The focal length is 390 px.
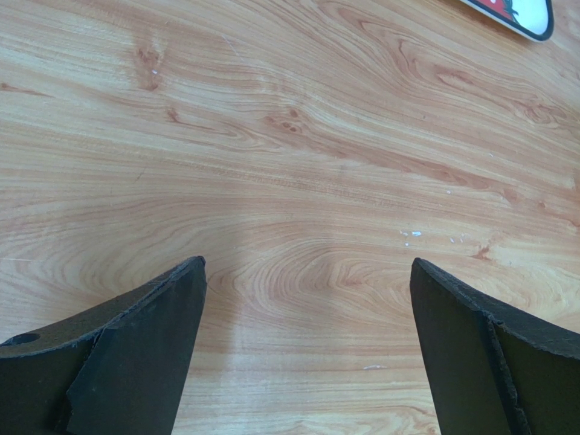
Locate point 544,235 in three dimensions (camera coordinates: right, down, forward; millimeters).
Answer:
(246, 18, 364)

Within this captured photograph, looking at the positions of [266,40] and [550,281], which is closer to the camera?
[266,40]

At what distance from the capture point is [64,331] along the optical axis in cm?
8.1

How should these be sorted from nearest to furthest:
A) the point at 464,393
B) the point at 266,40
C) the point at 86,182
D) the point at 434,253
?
the point at 464,393, the point at 86,182, the point at 266,40, the point at 434,253

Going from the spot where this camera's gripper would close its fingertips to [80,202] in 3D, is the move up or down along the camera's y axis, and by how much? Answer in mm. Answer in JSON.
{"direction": "up", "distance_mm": 28}

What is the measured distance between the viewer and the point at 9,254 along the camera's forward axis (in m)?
0.178

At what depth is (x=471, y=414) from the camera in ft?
0.296

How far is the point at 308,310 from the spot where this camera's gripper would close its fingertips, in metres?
0.096

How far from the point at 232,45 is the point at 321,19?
80 mm

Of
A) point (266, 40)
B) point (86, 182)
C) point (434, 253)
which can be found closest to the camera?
point (86, 182)

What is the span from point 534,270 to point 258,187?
275mm

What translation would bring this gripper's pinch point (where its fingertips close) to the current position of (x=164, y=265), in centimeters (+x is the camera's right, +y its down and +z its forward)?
(-7.2, 0.5, 5.7)

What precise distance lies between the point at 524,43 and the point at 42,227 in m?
0.480

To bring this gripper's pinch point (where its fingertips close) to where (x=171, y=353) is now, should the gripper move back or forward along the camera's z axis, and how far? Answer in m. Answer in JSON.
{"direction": "back", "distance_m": 0.036}

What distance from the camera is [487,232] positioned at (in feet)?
1.072

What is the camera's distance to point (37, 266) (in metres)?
0.181

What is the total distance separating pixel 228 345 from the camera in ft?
0.696

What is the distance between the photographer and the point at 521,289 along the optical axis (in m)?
0.333

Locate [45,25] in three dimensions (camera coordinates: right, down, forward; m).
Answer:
(-0.124, -0.097, 0.203)

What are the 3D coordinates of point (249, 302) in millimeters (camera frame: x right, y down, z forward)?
(-22, 48, 222)

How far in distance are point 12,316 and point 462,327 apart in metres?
0.182

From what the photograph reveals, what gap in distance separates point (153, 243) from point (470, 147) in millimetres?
277

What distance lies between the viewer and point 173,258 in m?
0.209

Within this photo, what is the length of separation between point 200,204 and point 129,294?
0.119 metres

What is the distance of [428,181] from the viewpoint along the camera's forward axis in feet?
1.004

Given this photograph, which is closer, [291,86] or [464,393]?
[464,393]

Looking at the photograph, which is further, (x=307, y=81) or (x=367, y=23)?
(x=367, y=23)
